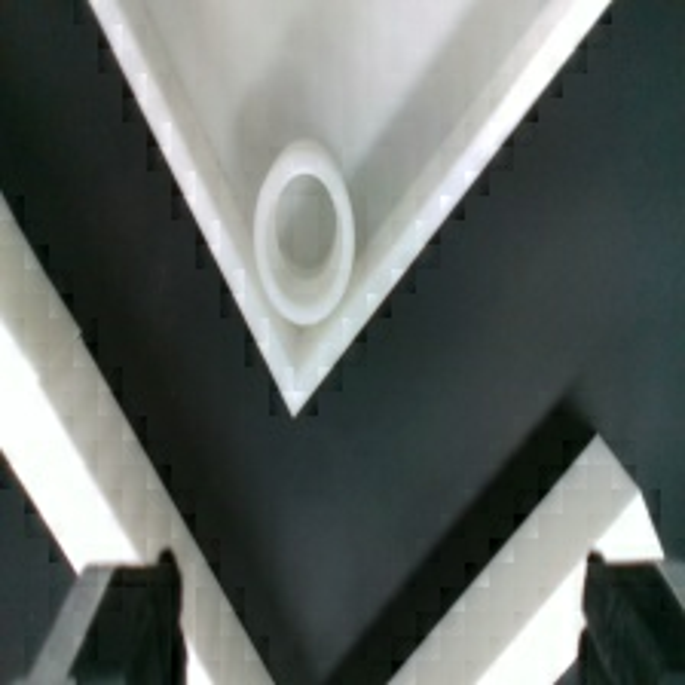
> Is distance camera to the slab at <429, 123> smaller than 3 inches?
No
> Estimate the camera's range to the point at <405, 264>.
Somewhere near 168 millimetres.
